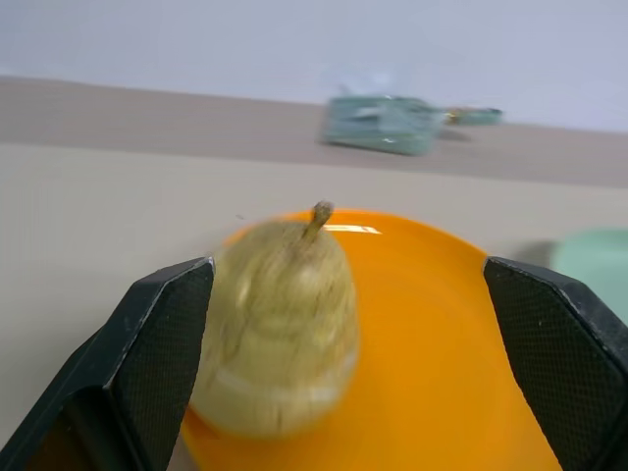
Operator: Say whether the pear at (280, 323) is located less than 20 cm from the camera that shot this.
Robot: yes
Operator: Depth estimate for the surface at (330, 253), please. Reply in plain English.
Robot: In camera coordinates, the surface at (330, 253) has a depth of 13.0 cm.
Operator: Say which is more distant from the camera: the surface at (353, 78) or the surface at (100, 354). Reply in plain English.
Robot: Comparing the surface at (353, 78) with the surface at (100, 354), the object at greater depth is the surface at (353, 78).
